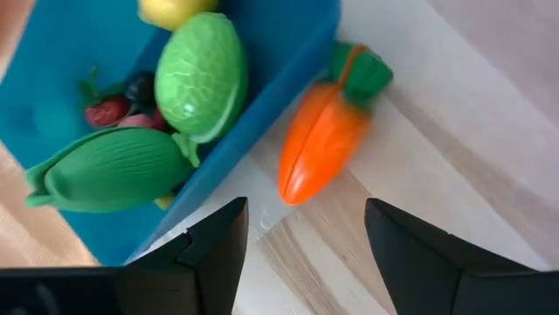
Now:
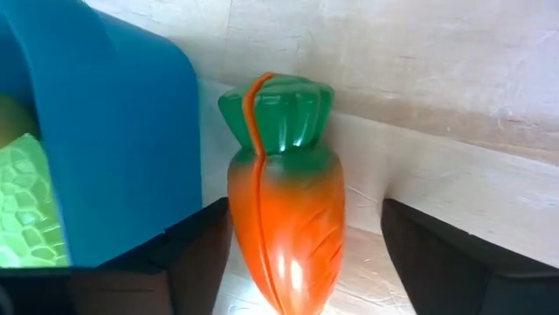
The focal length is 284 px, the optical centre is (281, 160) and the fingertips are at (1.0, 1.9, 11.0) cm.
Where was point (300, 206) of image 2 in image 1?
[338, 121]
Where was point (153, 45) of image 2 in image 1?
out of view
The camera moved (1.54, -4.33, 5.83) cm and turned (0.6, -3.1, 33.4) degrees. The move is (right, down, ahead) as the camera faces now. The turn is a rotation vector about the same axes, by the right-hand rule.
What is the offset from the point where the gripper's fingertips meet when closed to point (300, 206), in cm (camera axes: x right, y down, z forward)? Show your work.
Match in image 1: (338, 121)
Lens distortion: small
Corrected for the turn = (338, 121) rotated by (-0.6, 3.1, -33.4) degrees = (323, 94)
Parallax in y = 94 - 206 = -112 px
Pixels from centre = 94 - 160 = -66 px
Depth = (focal length * move down - pixels from centre * move ahead) / parallax = (284 * (-4.33) - (-66) * 5.83) / (-112) = (-1229.72 - (-384.78)) / (-112) = -844.94 / (-112) = 7.5 cm
Right of the camera = (x - centre x) * depth / focal length = (300 - 281) * 7.5 / 284 = 0.5 cm
Down from the camera = (y - centre y) * depth / focal length = (206 - 160) * 7.5 / 284 = 1.2 cm
From the fingertips = (right, down, depth) - fingertips = (0.5, 1.2, 7.5) - (1.0, 1.9, 11.0) = (-0.5, -0.7, -3.5) cm
Is that point where the fingertips would close? no
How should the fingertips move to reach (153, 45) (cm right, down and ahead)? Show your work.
Match in image 1: out of view, so can't triangulate
Estimated depth: about 9.9 cm
Right of the camera = (x - centre x) * depth / focal length = (153 - 281) * 9.9 / 284 = -4.5 cm
Down from the camera = (y - centre y) * depth / focal length = (45 - 160) * 9.9 / 284 = -4.0 cm
From the fingertips = (right, down, depth) - fingertips = (-4.5, -4.0, 9.9) - (1.0, 1.9, 11.0) = (-5.5, -5.9, -1.1) cm
Is that point where the fingertips would close? no
